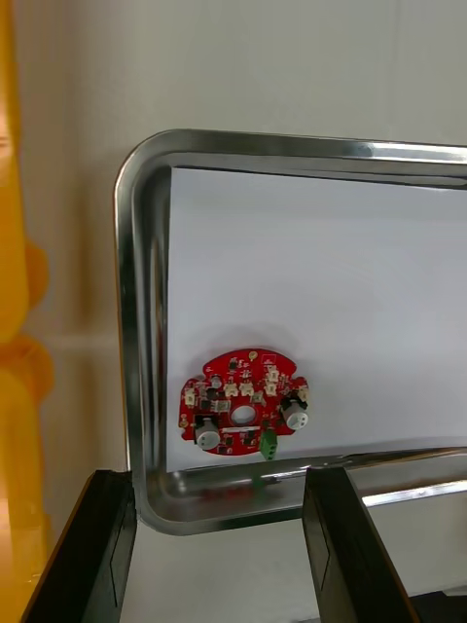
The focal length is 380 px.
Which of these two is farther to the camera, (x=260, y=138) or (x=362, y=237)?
(x=362, y=237)

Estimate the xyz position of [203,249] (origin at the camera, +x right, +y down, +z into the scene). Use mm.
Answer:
(-13, -34, 247)

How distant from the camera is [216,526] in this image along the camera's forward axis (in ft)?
0.86

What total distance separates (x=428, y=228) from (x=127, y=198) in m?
0.21

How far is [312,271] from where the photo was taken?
267 millimetres

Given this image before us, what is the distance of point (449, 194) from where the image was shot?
275mm

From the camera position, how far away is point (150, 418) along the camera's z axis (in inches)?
9.95

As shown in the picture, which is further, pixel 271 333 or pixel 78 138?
pixel 271 333

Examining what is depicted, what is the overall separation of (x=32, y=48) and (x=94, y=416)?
8.84 inches

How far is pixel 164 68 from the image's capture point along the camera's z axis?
224 millimetres

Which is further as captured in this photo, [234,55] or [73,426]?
[73,426]

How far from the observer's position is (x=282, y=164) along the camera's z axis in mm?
232

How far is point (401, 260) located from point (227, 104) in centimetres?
16.3

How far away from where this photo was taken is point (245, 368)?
25.7 cm

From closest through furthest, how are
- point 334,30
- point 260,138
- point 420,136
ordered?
point 260,138 → point 334,30 → point 420,136

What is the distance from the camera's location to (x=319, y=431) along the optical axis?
298mm

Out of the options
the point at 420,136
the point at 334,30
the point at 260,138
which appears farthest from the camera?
the point at 420,136

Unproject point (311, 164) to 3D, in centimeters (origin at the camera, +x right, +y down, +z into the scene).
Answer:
(5.4, -8.5, 23.6)

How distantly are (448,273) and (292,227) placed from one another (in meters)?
0.13

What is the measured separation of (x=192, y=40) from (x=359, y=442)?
30.9cm

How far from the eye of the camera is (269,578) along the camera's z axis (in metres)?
0.32

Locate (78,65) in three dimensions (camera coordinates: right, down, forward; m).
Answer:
(-0.083, -0.135, 0.215)

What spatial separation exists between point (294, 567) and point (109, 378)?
0.23m
